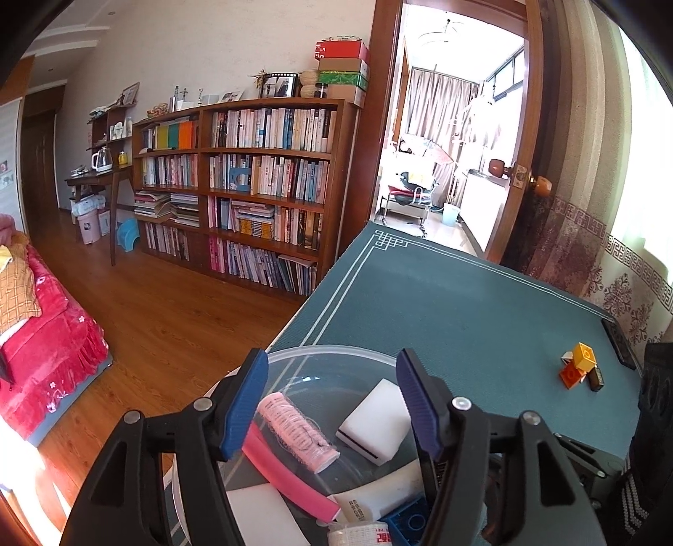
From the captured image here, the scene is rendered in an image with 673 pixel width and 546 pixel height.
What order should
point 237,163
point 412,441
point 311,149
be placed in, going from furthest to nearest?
point 237,163 > point 311,149 > point 412,441

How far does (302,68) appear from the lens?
3.117ft

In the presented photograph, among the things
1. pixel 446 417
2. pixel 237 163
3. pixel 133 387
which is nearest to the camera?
pixel 446 417

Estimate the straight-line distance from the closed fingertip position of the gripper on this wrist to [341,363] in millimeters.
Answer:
98

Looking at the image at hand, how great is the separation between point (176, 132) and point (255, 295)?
1.22 metres

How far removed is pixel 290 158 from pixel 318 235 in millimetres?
412

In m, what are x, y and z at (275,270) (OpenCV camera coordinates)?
(-0.321, -0.093, 1.446)

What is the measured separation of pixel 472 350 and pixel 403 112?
4.50 m

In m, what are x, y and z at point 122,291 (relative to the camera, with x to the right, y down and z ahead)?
(-1.374, 0.027, 1.286)

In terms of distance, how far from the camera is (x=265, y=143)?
1113 millimetres

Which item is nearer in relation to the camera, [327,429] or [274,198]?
[327,429]

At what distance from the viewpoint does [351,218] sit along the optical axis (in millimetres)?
1339

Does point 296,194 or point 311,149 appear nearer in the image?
point 311,149

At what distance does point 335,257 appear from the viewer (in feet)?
4.62

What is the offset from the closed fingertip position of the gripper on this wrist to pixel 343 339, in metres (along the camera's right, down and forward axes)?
(0.013, 0.023, 0.152)

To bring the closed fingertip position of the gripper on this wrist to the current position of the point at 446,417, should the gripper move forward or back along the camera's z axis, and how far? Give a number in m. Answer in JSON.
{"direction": "back", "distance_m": 0.061}

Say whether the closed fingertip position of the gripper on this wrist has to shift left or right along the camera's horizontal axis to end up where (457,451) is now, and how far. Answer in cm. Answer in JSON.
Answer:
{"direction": "right", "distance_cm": 3.5}

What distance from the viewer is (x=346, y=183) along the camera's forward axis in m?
1.24

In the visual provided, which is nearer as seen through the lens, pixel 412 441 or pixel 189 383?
pixel 412 441

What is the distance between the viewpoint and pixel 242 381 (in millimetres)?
87

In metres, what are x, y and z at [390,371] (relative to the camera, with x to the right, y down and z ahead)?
(0.051, 0.074, 0.212)

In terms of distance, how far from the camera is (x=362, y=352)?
221 mm

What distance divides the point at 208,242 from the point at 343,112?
1113mm

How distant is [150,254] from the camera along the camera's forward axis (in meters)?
1.70

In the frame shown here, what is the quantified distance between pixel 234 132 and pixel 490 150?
2.18 meters

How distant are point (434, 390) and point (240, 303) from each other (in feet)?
4.67

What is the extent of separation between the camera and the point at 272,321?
1.31m
